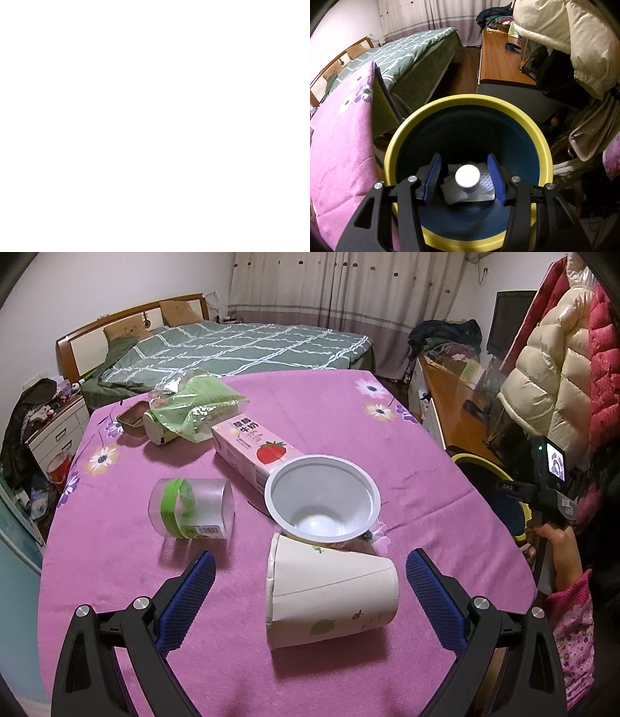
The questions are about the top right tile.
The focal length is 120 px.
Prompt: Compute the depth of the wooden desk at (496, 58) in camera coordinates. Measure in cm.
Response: Estimated at 57.3cm.

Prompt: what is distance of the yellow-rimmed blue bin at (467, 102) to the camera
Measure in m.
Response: The camera is 0.205m from the yellow-rimmed blue bin at (467, 102).

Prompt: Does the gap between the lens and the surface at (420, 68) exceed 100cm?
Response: No.

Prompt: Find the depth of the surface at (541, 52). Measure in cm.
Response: It's about 32.6cm away.

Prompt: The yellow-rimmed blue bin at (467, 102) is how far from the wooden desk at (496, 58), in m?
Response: My estimate is 0.533m.

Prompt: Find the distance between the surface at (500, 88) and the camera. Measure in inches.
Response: It's about 18.2in away.

